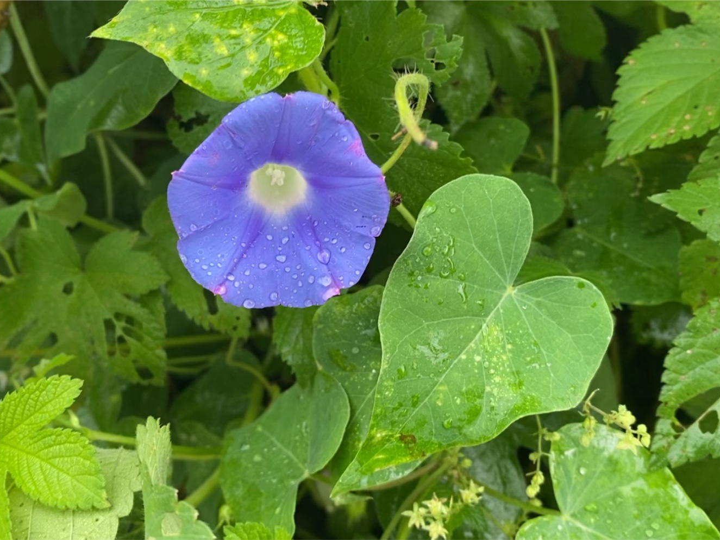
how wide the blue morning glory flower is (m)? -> 0.062 metres
